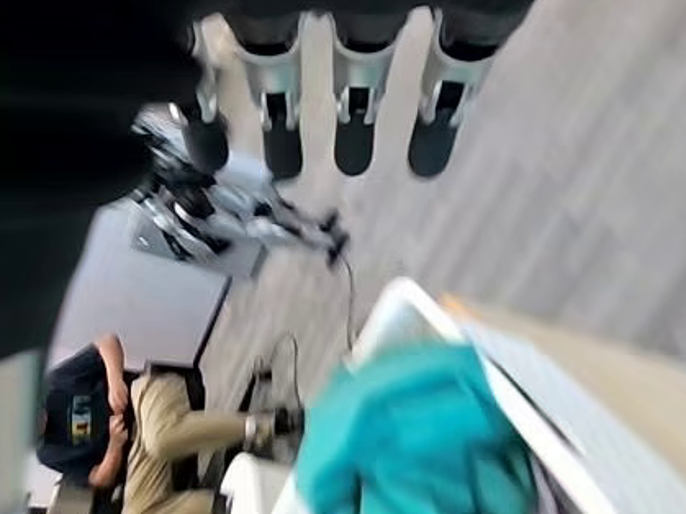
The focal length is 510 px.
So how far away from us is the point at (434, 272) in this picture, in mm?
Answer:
Measured from the camera, the point at (434, 272) is 1204 millimetres away.
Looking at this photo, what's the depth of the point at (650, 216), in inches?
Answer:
From the lens, the point at (650, 216) is about 32.3 inches away.
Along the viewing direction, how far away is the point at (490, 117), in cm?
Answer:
The estimated depth of the point at (490, 117) from the camera is 113.5 centimetres.
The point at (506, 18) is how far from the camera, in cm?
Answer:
The range from the camera to the point at (506, 18) is 9.5 centimetres.
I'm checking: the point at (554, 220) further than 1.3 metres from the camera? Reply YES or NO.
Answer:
NO
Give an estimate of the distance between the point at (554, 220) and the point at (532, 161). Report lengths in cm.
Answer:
Taking depth into account, the point at (554, 220) and the point at (532, 161) are 13.3 centimetres apart.
